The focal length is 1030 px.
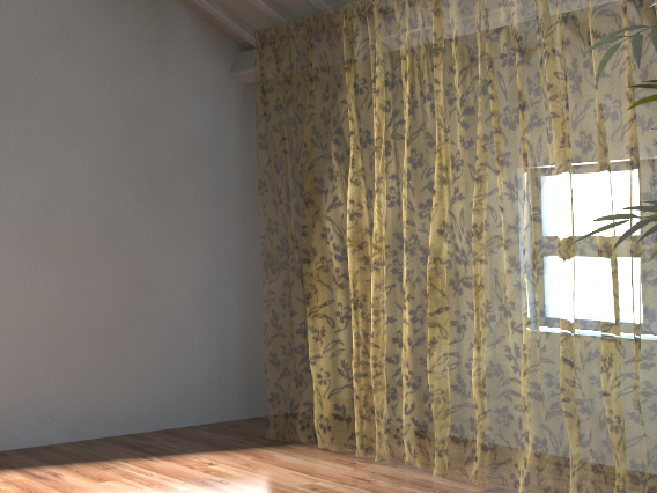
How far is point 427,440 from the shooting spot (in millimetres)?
14773

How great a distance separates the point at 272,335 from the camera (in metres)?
17.3

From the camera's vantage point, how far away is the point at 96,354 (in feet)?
20.8

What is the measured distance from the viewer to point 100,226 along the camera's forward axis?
6370 millimetres

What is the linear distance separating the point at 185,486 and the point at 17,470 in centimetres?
100

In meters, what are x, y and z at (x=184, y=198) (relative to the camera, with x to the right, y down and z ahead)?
(-0.96, -0.32, 6.78)

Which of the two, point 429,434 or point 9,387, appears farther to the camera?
point 429,434

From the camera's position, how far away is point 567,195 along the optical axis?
20092mm

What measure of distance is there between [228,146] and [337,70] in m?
9.40

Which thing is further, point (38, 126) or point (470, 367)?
point (470, 367)

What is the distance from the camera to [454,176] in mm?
14116

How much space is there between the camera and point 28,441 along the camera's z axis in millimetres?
6060

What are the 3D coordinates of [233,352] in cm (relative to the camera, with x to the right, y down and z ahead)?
(-65, 72, 704)

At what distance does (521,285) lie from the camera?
548 inches

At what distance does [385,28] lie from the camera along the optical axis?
15334mm

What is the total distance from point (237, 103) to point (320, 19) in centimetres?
976

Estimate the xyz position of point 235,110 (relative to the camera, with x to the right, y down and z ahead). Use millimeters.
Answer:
(-646, -944, 7064)

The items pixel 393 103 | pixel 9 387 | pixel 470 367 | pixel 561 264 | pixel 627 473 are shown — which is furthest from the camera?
pixel 561 264

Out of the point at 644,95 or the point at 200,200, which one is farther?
the point at 644,95

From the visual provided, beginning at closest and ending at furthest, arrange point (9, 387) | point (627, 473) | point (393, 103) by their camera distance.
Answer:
1. point (9, 387)
2. point (627, 473)
3. point (393, 103)

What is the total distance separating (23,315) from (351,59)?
64.0ft

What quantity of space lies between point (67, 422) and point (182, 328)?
0.98 m

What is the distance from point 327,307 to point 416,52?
4.44 m
